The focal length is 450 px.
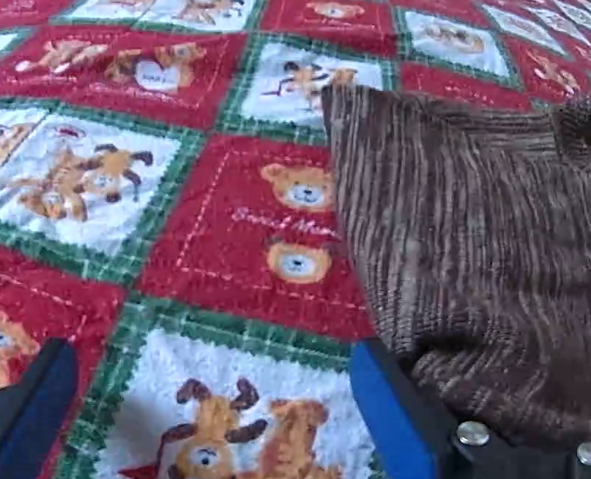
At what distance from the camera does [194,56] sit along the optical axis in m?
0.237

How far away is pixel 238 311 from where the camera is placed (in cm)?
13.9

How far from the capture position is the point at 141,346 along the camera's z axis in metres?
0.125

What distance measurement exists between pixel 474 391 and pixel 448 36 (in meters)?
0.265

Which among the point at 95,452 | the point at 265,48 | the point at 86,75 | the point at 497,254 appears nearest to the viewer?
the point at 95,452

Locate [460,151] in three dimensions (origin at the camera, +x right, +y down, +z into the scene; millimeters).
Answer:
(76, -39, 190)

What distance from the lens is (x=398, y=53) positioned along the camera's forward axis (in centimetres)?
26.3

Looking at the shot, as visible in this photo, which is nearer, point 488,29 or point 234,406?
point 234,406

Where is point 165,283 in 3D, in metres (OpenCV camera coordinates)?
(-0.042, 0.015, 0.141)

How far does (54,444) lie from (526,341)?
0.465 ft

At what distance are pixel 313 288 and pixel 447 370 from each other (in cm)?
5.2

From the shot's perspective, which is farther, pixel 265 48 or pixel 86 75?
pixel 265 48

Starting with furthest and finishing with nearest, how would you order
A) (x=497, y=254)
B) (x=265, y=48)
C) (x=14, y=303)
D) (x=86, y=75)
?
(x=265, y=48) → (x=86, y=75) → (x=497, y=254) → (x=14, y=303)

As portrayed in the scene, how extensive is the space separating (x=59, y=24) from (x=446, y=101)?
10.19 inches

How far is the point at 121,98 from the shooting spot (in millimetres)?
206

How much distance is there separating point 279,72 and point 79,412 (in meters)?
0.198

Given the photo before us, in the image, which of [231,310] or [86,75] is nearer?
[231,310]

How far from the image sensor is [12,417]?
0.068 metres

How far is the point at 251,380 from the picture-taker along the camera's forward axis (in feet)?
0.406

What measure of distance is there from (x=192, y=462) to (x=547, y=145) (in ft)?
0.737

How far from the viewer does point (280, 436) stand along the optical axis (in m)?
0.114

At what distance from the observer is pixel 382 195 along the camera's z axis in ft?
0.549

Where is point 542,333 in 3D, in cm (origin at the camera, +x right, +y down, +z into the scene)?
(8.3, 3.1, 13.0)
